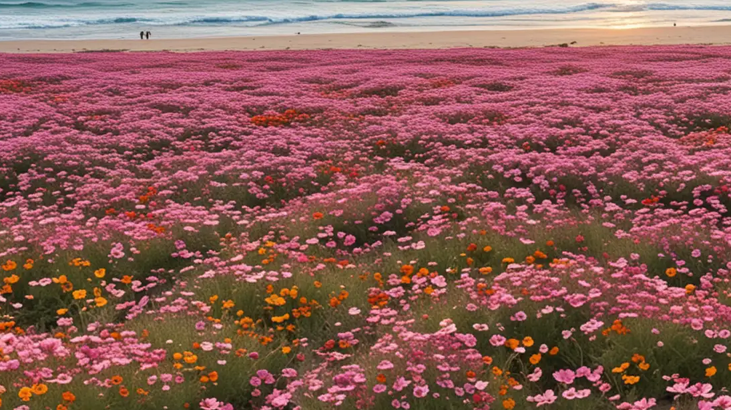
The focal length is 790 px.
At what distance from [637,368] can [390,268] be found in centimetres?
266

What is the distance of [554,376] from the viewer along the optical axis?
4.54 m

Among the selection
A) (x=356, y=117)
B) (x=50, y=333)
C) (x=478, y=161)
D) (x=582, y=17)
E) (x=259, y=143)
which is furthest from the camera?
(x=582, y=17)

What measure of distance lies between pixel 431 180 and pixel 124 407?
5081 millimetres

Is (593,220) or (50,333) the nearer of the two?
(50,333)

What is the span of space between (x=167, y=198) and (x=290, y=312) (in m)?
3.84

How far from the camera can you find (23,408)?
182 inches

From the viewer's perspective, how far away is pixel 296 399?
4964 mm

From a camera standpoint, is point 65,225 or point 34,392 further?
point 65,225

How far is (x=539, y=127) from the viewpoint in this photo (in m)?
12.1

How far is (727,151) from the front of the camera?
32.3 ft

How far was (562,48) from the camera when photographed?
2758cm

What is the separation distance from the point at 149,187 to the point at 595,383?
652 cm

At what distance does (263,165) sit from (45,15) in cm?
5532

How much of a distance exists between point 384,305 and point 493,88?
12395 mm

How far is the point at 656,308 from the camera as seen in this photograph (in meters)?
5.26

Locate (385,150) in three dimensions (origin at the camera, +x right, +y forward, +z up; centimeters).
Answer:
(33, 1188, 80)

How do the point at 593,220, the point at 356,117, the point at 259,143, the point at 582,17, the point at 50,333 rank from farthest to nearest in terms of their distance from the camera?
the point at 582,17, the point at 356,117, the point at 259,143, the point at 593,220, the point at 50,333

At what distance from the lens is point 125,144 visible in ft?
41.1

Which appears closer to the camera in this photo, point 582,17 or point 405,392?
point 405,392

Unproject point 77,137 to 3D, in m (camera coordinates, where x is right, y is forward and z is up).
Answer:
(-4.30, 12.85, 0.99)

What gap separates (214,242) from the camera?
8.13m

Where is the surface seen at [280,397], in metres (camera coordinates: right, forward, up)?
(-0.49, 4.71, -1.14)
